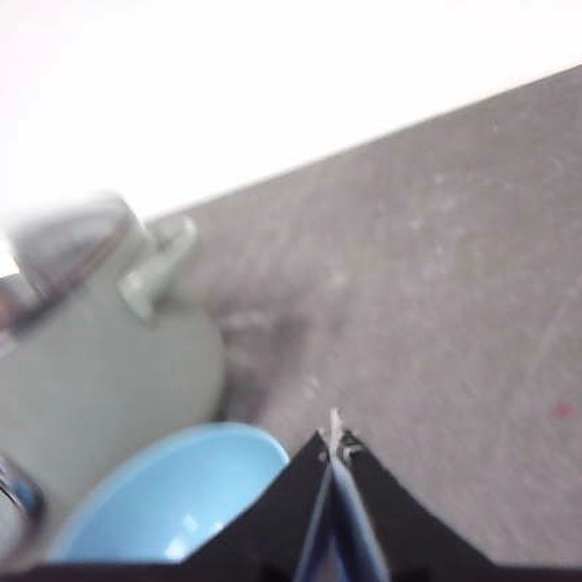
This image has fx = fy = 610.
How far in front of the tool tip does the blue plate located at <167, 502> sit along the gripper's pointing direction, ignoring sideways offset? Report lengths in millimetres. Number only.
139
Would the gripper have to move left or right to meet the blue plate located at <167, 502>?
left
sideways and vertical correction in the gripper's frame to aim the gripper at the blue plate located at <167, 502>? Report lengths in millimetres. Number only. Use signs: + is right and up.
-83, -120
